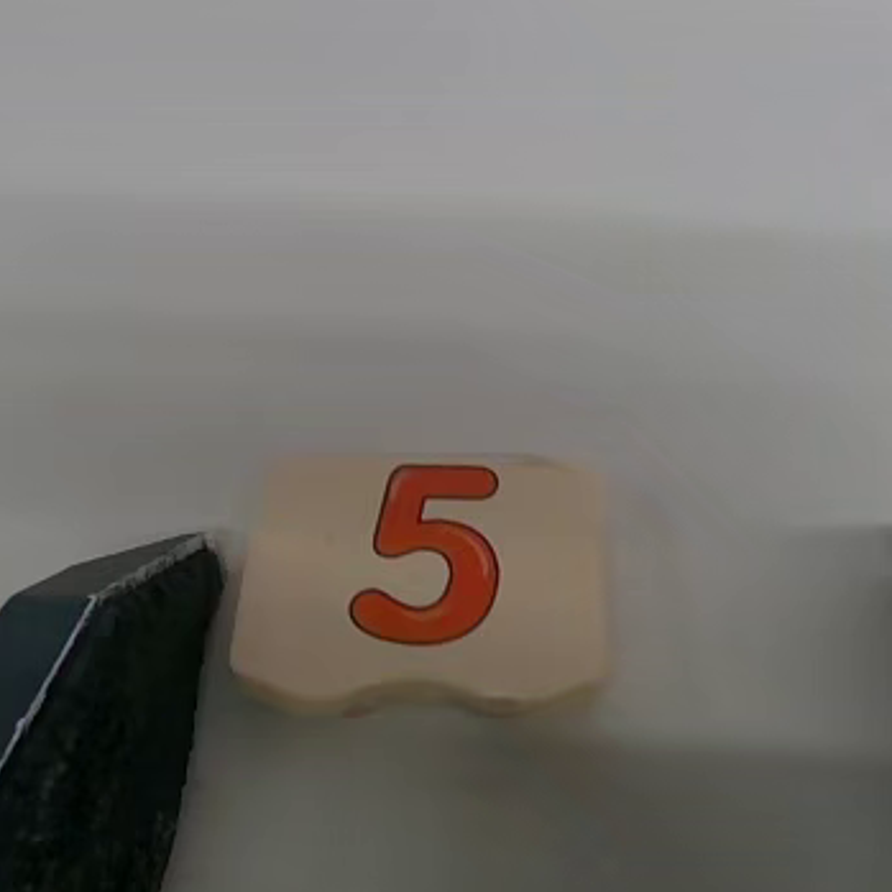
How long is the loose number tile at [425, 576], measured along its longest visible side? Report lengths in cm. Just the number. 3.6
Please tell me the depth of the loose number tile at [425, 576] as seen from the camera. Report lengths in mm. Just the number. 98
